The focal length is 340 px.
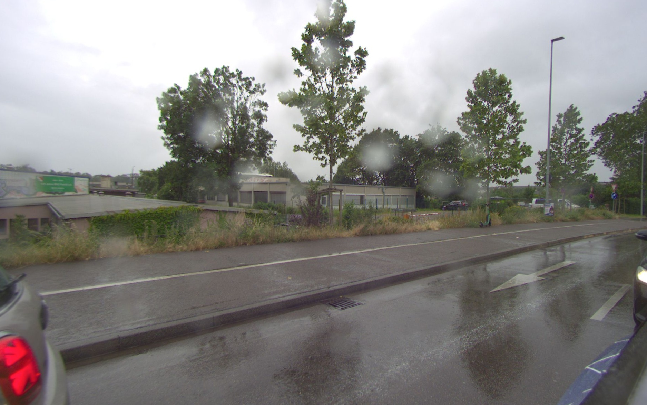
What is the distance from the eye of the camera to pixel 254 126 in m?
37.6

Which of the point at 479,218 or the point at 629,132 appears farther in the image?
the point at 629,132

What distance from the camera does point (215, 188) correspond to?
3632 centimetres

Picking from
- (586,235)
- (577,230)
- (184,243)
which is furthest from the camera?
(577,230)

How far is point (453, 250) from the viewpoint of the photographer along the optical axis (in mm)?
9436

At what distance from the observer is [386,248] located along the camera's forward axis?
29.7 feet

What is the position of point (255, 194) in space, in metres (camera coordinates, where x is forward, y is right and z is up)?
(53.88, -10.71, 1.19)

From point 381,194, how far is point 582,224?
130ft

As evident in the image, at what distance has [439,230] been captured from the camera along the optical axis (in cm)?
1414

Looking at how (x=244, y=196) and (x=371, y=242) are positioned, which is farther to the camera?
(x=244, y=196)

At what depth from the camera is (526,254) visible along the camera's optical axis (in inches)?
392

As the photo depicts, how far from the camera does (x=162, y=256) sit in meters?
7.10

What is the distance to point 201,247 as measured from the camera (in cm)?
827

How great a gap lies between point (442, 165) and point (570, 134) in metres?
34.2

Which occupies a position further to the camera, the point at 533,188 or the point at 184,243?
the point at 533,188

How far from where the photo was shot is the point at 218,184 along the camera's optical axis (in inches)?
1382

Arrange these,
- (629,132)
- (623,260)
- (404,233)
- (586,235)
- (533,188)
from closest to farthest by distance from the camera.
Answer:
(623,260) < (404,233) < (586,235) < (629,132) < (533,188)

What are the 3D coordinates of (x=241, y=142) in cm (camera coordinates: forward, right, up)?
(3558, -860, 602)

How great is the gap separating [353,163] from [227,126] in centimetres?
4094

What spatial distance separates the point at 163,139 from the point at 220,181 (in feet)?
23.7

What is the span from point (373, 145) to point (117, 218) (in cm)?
6156

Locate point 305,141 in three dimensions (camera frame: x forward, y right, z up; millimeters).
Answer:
(12218, -644, 2093)

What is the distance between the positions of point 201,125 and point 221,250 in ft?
86.5
